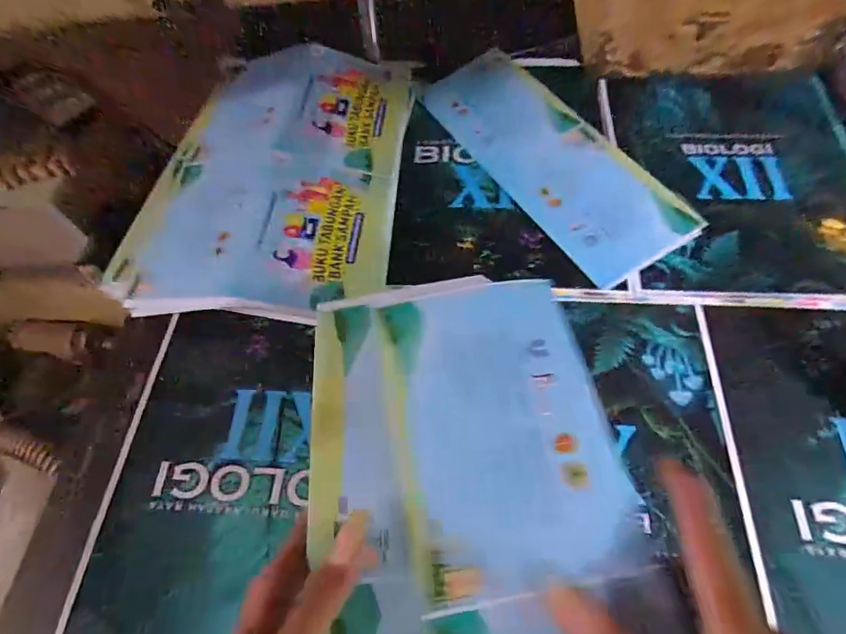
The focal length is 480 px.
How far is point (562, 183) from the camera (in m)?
0.45
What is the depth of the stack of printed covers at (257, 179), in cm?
44.7
